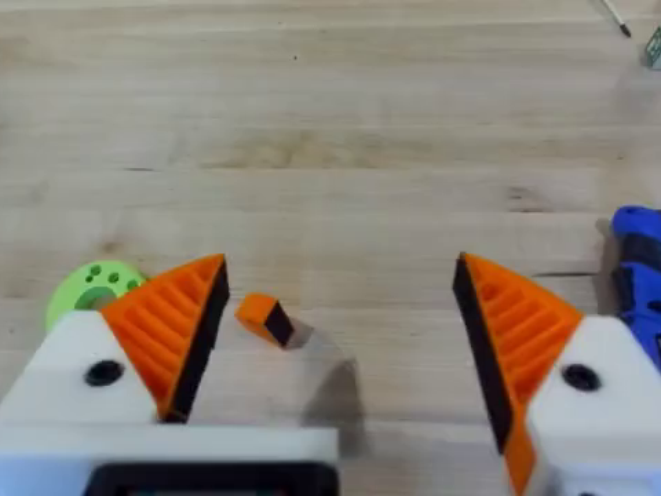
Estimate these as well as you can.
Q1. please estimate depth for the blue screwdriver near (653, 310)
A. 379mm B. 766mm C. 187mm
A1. A

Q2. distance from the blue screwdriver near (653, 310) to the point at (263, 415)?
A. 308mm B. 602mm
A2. A

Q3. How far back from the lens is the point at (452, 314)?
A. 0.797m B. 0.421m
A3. B

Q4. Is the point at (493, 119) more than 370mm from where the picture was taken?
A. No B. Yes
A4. B

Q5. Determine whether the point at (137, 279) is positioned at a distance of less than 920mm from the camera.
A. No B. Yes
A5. B

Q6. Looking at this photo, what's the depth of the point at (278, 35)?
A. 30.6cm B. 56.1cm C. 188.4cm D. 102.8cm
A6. B

